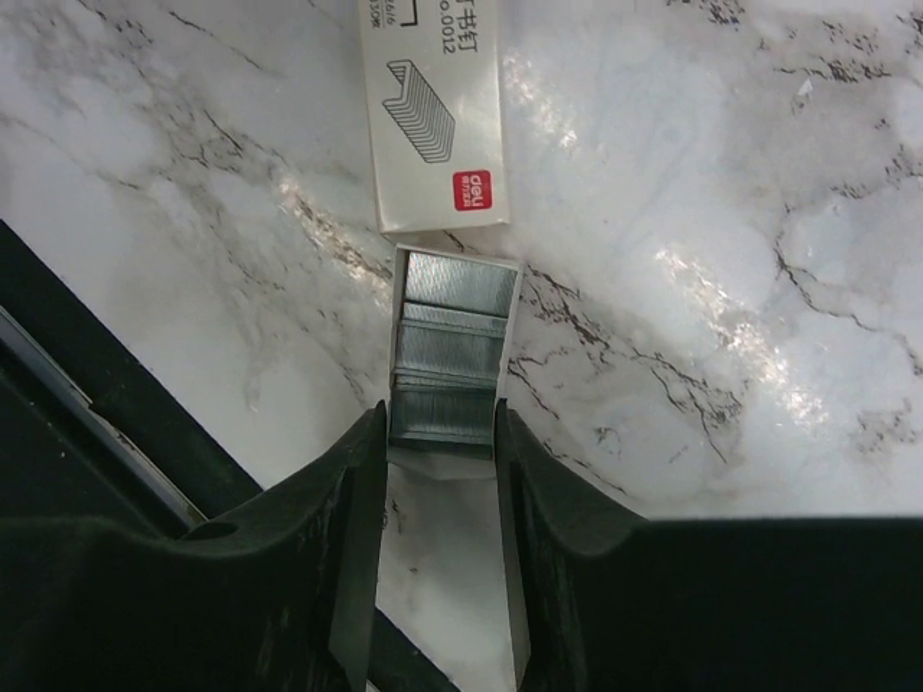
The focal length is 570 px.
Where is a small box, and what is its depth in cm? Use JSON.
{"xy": [427, 49], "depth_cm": 12.1}
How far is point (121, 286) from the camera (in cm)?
15.6
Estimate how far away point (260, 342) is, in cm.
15.6
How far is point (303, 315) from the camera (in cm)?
15.3
